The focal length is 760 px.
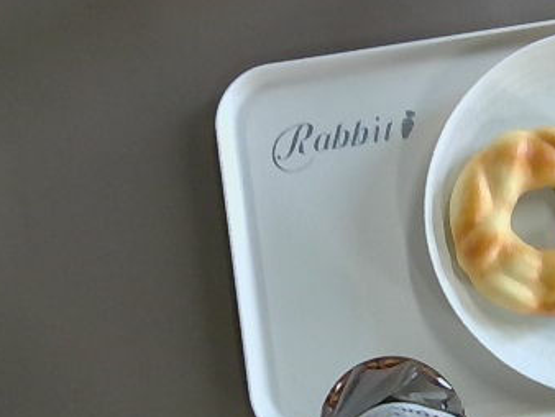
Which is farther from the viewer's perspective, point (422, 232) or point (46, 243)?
point (46, 243)

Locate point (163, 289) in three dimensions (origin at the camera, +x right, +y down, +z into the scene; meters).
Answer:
(-0.068, 0.049, 0.468)

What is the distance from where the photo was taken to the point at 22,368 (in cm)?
47.9

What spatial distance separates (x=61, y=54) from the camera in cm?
49.0

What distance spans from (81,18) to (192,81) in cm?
8.2

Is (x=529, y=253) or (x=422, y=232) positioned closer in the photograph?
(x=529, y=253)

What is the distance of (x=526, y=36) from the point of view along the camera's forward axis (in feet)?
1.450

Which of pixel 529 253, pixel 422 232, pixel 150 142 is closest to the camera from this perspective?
pixel 529 253

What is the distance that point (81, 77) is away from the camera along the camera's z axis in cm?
48.7

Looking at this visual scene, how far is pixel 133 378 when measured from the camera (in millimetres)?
467

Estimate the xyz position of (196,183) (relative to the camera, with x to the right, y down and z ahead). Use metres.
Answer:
(-0.049, -0.016, 0.470)

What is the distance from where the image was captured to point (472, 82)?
17.58 inches

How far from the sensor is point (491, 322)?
0.424m

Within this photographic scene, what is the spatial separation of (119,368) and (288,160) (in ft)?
0.528

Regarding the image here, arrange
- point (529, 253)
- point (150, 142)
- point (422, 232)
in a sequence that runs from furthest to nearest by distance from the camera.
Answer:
point (150, 142) → point (422, 232) → point (529, 253)

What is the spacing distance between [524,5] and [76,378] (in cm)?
35.1

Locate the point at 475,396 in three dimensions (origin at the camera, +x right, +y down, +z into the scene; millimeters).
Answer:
(114, 109, 432)

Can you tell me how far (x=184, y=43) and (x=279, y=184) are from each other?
0.351 ft

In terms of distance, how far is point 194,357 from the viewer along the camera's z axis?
0.462 meters

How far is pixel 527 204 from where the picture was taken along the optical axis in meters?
0.433

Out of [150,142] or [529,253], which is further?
[150,142]

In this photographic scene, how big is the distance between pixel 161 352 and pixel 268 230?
0.097 m

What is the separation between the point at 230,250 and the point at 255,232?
19mm
